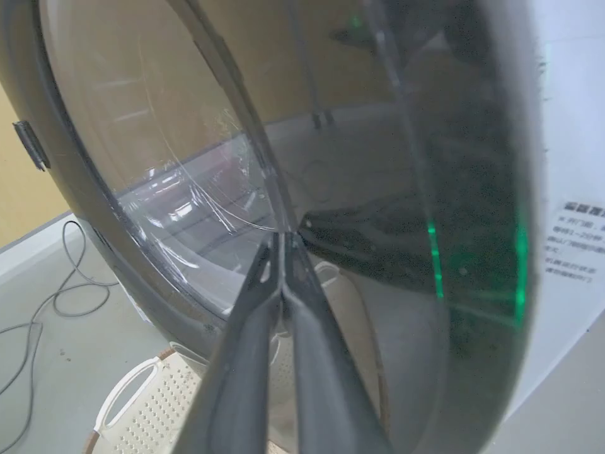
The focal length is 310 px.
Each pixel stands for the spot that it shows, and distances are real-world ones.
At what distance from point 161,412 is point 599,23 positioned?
62.0 centimetres

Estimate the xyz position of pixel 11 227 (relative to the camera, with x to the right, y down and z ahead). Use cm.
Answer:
(-86.5, 0.3, 82.9)

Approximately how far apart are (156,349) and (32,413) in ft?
0.832

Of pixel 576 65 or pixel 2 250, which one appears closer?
pixel 576 65

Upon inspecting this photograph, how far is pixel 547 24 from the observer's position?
128 millimetres

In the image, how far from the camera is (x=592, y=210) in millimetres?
160

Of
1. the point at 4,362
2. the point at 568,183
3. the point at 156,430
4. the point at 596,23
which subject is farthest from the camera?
the point at 4,362

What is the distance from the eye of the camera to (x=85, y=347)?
65.0 cm

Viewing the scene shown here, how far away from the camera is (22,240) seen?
0.864m

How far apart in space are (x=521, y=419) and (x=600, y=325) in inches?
11.67

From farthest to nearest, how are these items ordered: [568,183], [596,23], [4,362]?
[4,362]
[568,183]
[596,23]

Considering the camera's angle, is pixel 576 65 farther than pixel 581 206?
No

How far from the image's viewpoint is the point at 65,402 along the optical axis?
55.6cm

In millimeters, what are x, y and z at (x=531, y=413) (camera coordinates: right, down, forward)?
(384, 313, 530)

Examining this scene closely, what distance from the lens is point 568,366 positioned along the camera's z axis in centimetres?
58.7

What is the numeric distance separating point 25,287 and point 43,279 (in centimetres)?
4.9

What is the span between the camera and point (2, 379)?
590 millimetres

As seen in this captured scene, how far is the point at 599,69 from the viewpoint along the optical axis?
12.9 centimetres

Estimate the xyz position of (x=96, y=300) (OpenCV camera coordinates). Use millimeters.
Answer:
(-538, 193, 758)

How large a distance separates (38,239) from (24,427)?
0.611 metres

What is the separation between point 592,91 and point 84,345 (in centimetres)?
87.3

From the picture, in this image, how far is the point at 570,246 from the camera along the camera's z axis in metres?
0.174

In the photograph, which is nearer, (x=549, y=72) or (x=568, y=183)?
(x=549, y=72)
